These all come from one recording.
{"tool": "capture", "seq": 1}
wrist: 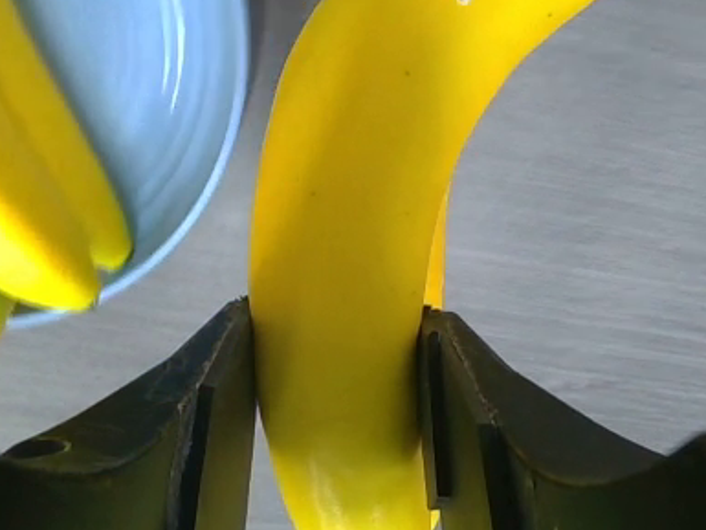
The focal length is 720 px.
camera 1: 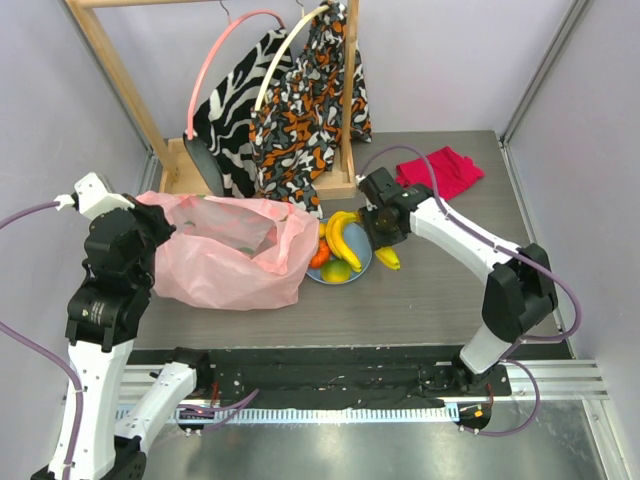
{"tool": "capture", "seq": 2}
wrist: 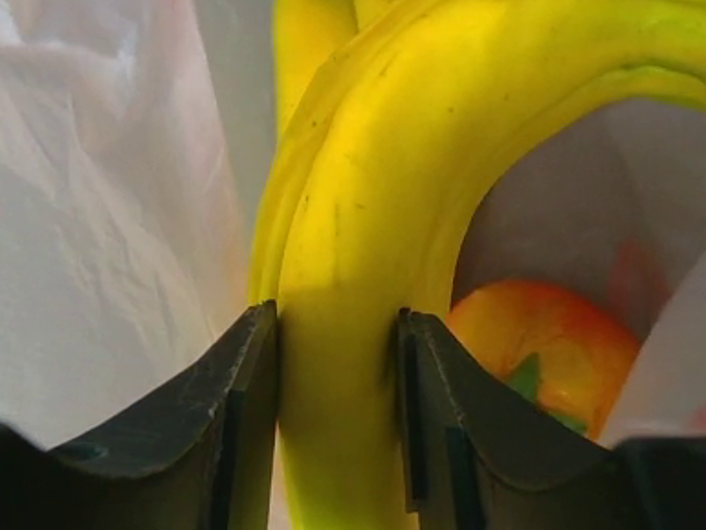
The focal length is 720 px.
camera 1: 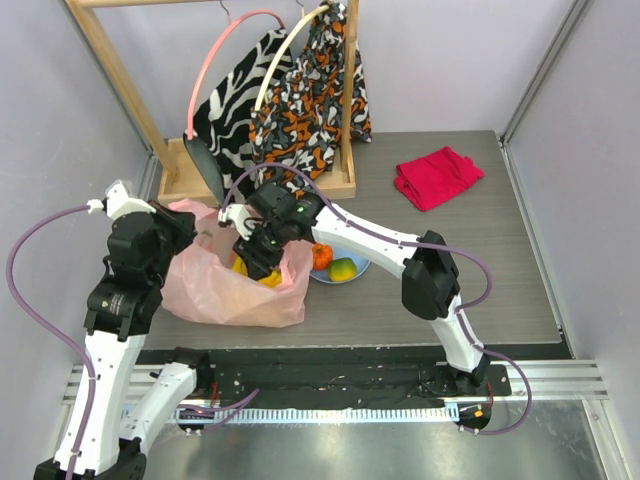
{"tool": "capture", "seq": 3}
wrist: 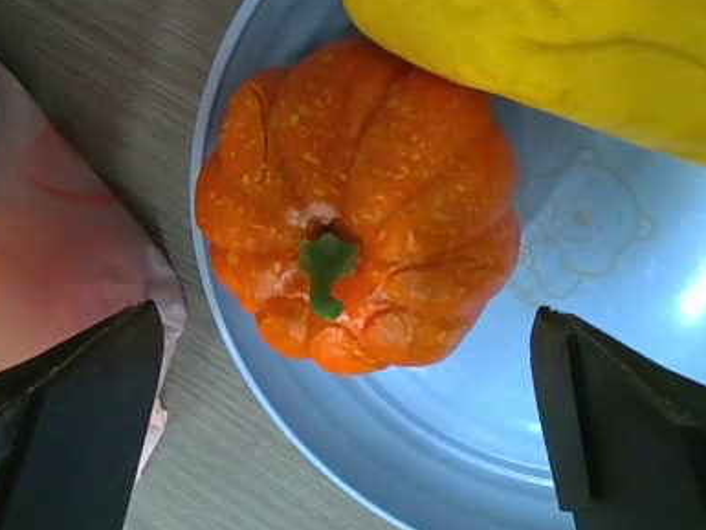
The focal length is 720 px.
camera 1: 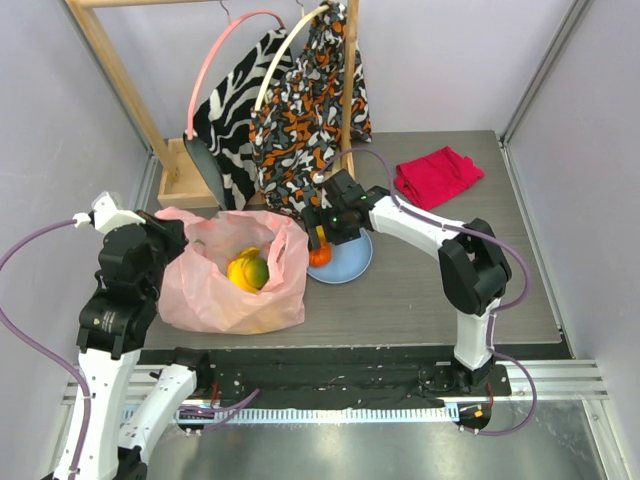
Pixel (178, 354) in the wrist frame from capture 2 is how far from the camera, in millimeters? 236
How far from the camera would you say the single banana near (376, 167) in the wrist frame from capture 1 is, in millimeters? 116
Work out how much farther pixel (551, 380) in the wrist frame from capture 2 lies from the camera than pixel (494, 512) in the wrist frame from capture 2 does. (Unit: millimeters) 143
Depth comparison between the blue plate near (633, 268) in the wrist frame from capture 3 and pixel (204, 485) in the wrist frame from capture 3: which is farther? pixel (204, 485) in the wrist frame from capture 3
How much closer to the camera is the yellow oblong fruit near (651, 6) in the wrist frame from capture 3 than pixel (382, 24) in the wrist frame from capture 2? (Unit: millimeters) 24
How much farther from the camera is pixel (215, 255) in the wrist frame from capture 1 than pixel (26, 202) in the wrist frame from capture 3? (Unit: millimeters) 71
